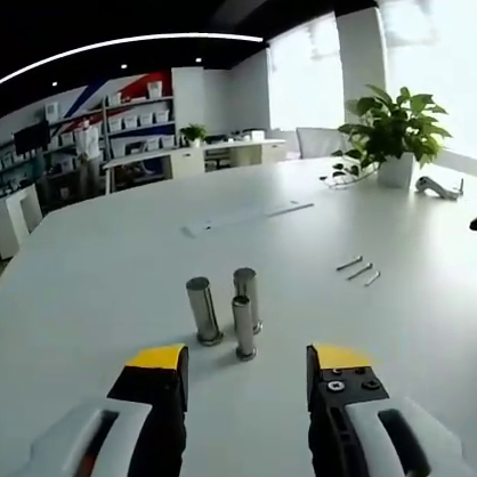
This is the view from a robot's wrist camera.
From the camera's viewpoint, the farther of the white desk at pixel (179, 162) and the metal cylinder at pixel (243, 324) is the white desk.
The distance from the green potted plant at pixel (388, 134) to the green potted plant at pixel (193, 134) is 112.5 in.
